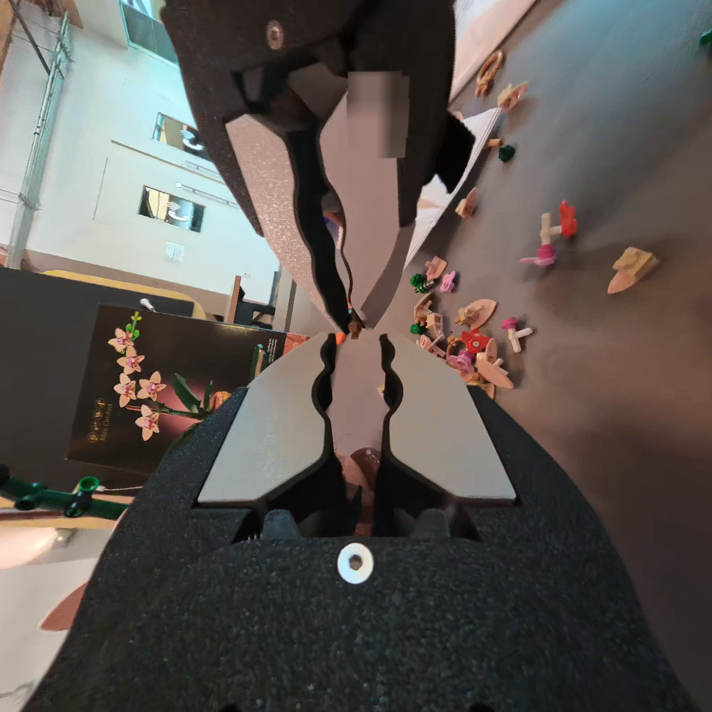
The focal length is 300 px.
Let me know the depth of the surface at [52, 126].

I'd estimate 357.7 cm.

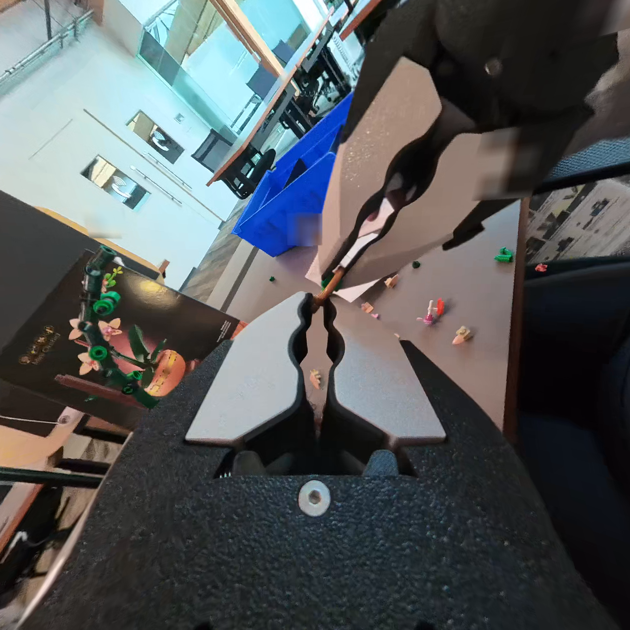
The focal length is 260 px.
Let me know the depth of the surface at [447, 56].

I'd estimate 10.0 cm.

